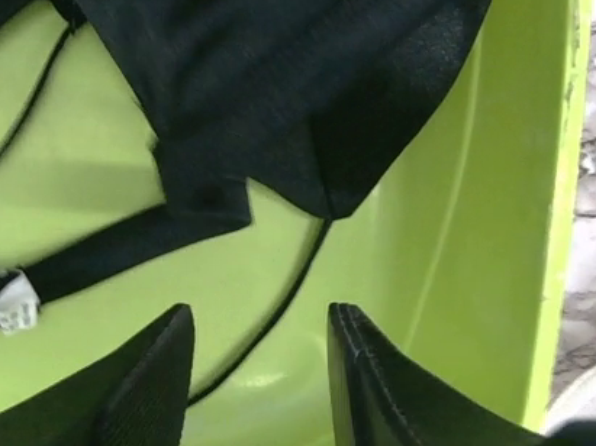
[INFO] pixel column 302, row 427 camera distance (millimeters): 245
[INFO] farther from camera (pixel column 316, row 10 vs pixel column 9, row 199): pixel column 9, row 199
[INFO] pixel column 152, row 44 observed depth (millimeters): 152
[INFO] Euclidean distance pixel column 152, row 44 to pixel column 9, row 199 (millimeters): 92
